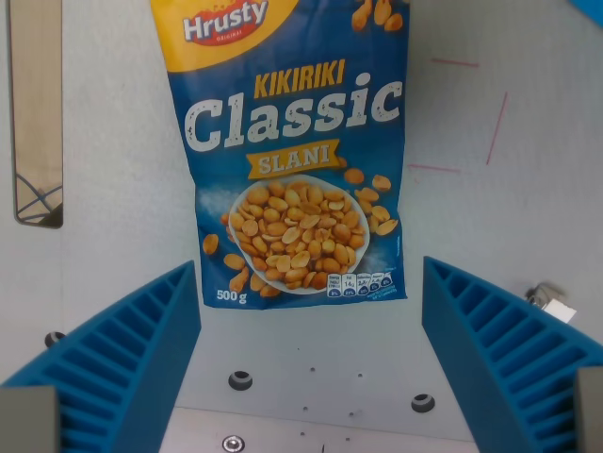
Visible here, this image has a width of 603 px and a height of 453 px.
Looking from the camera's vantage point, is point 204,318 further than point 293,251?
Yes

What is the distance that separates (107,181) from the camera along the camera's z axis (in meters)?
0.373

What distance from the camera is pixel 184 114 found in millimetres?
325

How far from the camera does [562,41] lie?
0.341 metres

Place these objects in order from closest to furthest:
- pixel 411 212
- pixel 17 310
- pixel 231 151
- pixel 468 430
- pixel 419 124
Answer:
pixel 231 151 < pixel 419 124 < pixel 411 212 < pixel 17 310 < pixel 468 430

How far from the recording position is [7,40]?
337 mm

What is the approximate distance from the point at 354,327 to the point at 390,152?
147mm

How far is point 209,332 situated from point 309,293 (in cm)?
9.0

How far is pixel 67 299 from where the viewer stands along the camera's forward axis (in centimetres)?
40.7

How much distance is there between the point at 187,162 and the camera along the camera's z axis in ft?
1.208

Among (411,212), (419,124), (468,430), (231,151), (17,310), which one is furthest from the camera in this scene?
(468,430)

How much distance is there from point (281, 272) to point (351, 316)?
7.3cm

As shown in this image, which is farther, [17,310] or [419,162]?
[17,310]

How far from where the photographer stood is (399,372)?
0.427m

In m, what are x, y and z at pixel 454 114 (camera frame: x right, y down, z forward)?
(0.094, -0.078, 0.358)

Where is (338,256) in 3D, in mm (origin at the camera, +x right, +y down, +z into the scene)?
(23, 11, 363)

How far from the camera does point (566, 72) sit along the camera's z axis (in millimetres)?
348

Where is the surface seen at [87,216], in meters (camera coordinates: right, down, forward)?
(-0.143, -0.015, 0.383)

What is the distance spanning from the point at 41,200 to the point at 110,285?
0.073 m

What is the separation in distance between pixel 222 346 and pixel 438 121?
0.219 m

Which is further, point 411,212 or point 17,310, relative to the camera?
point 17,310

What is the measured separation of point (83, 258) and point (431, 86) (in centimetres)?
25.6

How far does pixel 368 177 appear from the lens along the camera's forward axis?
32.8 centimetres
